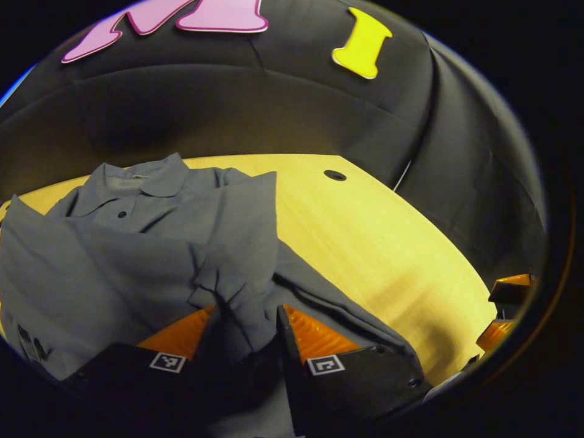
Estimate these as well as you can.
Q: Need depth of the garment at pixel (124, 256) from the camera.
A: 13.0 centimeters
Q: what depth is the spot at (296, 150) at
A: 47.8 centimeters
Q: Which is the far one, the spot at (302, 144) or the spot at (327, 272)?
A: The spot at (302, 144)
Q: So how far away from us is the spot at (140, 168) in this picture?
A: 28.1 centimeters
